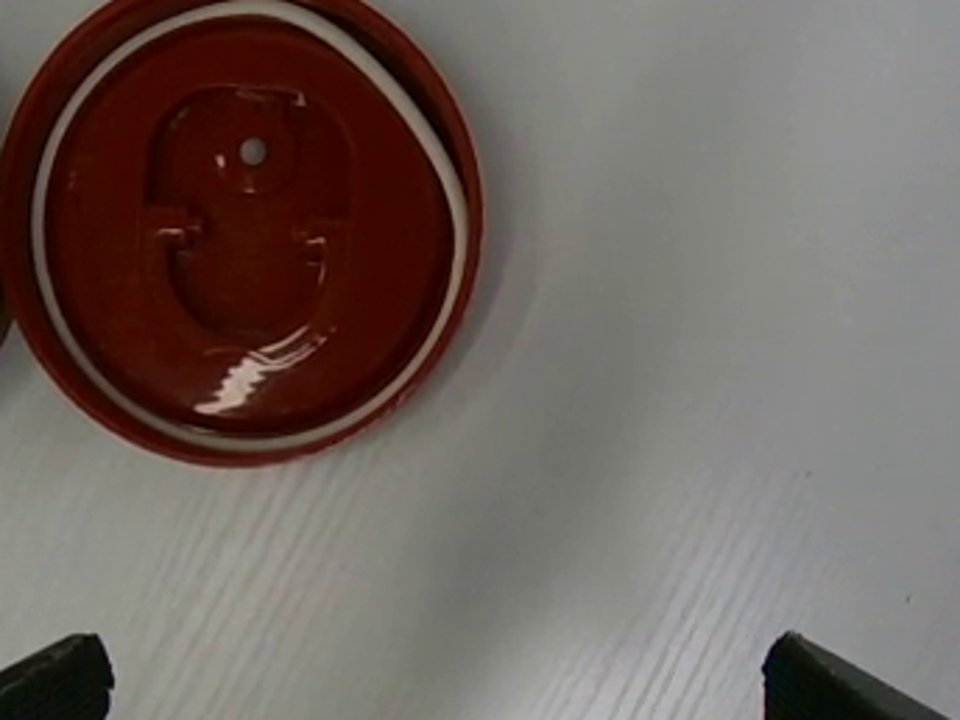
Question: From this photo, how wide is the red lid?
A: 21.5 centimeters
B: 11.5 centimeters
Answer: B: 11.5 centimeters

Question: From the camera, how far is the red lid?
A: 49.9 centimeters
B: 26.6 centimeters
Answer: B: 26.6 centimeters

